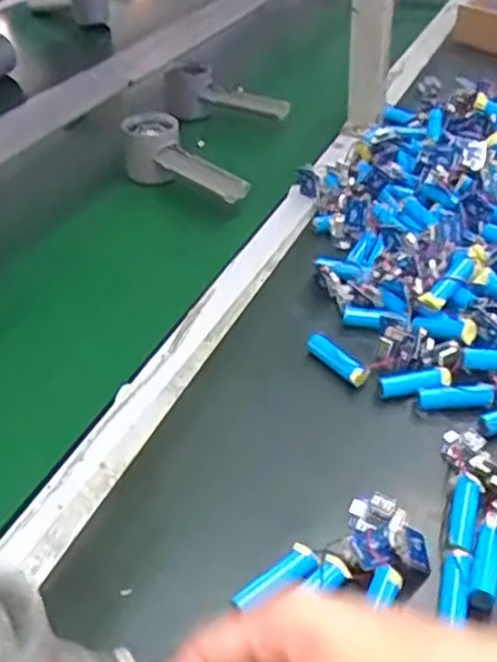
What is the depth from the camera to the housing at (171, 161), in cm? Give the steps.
Edge pixels: (124, 156), (251, 185)
Physical size across the view ≈ 13.0 cm
Apparent size = sqrt((251 - 124)^2 + (185 - 156)^2) = 130 px
Focal length ≈ 720 px
Depth = focal length * physical size / apparent size = 720 * 13.0 / 130 = 72.0 cm
